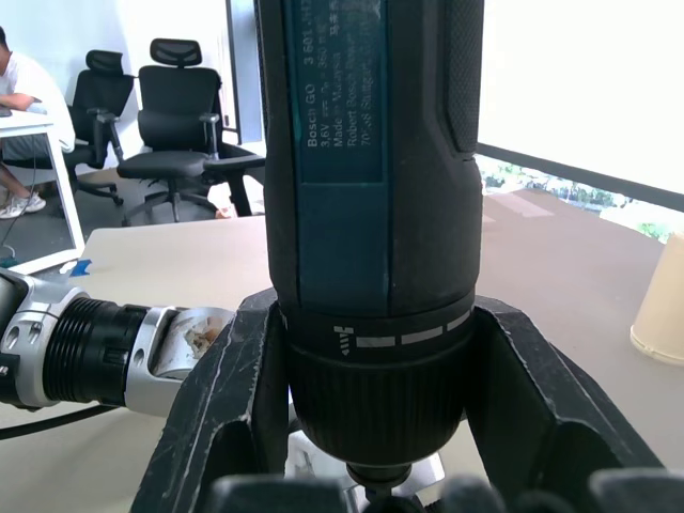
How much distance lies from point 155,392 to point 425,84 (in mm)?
219

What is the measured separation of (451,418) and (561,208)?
760mm

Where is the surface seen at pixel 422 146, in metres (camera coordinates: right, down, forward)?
(0.012, -0.016, 0.062)

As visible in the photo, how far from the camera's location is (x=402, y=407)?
2.91 inches

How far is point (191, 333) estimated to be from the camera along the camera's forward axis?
0.759 feet

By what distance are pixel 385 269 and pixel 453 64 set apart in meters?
0.032

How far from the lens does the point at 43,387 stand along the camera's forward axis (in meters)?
0.221

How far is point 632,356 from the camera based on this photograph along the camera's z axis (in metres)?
0.378

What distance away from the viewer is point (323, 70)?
0.061m

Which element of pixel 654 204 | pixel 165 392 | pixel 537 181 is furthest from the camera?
pixel 537 181

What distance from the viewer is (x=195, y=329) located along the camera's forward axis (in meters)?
0.233

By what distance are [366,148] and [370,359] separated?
1.35 inches

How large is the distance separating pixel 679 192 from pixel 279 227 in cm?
88.4

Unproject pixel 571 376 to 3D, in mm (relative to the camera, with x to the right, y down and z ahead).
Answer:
(34, 19, 62)

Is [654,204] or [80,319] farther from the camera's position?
[654,204]

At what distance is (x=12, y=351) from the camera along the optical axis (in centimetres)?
21.4

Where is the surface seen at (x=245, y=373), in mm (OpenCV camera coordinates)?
(-14, 18, 62)

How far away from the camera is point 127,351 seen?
22.3cm

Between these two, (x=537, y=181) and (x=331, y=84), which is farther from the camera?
(x=537, y=181)

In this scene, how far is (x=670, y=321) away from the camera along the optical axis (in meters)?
0.366

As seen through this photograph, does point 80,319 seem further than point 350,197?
Yes

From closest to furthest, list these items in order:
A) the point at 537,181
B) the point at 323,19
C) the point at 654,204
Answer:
1. the point at 323,19
2. the point at 654,204
3. the point at 537,181
